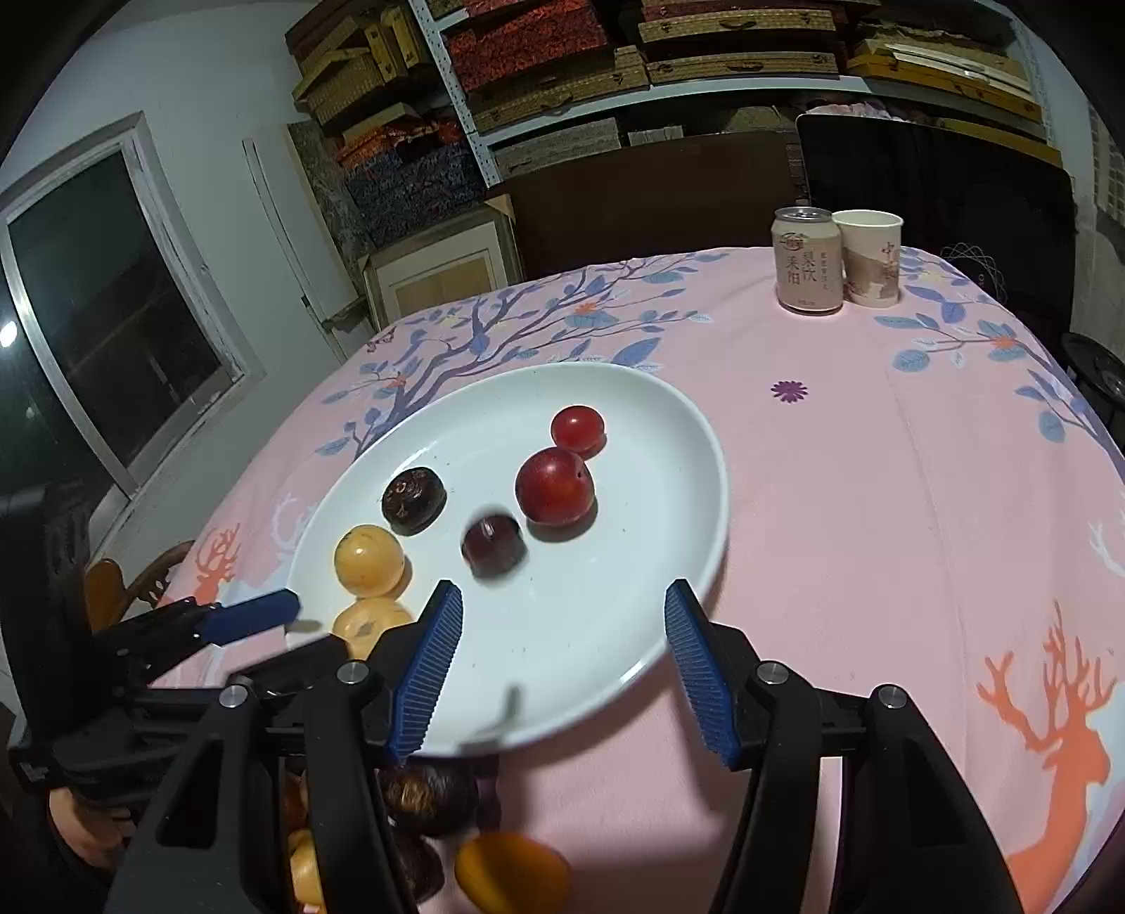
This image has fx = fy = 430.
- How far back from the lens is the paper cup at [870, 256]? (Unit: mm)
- 271 mm.
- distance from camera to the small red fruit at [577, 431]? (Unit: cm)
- 25.0 cm.
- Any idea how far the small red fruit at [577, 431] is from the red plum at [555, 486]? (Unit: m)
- 0.056 m.
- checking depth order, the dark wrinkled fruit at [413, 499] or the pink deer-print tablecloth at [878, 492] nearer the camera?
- The pink deer-print tablecloth.
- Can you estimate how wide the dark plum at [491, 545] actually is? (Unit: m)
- 0.032 m.
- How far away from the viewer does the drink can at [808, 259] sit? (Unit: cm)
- 28.9 cm.
